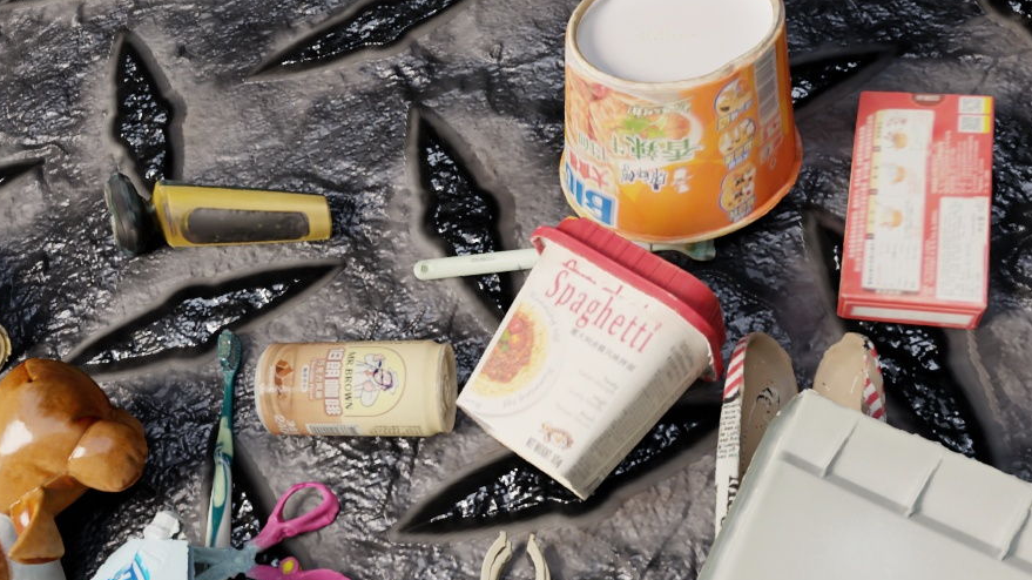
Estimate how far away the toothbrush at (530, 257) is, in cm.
68.9
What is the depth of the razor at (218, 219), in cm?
75.4
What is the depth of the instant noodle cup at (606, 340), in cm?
60.6
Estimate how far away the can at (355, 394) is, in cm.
66.0
